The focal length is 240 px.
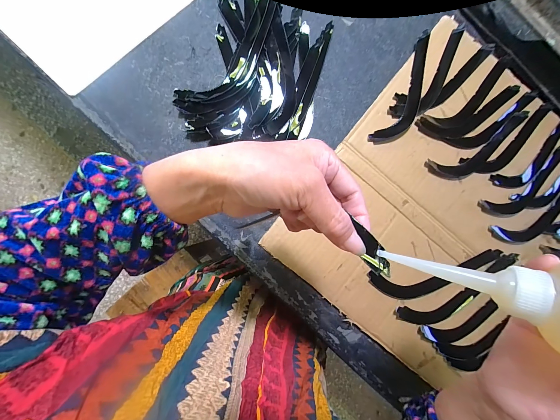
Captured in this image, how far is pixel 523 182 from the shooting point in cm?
39.3

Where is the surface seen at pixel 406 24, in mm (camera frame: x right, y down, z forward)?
(210, -308, 402)

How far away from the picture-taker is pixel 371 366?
0.348m

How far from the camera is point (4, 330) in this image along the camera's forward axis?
0.155 metres

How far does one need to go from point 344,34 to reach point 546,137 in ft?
1.267

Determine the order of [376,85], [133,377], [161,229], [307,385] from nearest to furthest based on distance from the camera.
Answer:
[161,229]
[133,377]
[307,385]
[376,85]

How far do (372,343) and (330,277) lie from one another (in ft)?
0.374

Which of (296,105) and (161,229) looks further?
(296,105)

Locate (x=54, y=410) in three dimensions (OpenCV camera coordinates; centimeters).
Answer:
(-14.5, 12.9, 15.5)

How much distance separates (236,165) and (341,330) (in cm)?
30.6

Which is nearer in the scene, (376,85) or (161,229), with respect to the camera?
(161,229)

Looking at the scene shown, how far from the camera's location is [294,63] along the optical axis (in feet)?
1.188

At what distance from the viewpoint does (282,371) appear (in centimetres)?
30.9

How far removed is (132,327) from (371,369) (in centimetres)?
31.9

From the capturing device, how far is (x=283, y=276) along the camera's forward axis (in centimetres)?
34.1

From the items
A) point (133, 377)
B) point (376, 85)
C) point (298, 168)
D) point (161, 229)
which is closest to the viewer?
point (298, 168)

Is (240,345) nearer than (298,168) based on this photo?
No

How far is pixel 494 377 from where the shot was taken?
172 mm

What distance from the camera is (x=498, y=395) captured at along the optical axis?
16.8 cm

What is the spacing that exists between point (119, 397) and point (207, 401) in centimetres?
6.5

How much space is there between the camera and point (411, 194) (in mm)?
362

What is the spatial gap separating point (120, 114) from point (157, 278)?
1.223 ft

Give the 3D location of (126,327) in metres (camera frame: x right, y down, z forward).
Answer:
(-0.151, 0.115, 0.238)
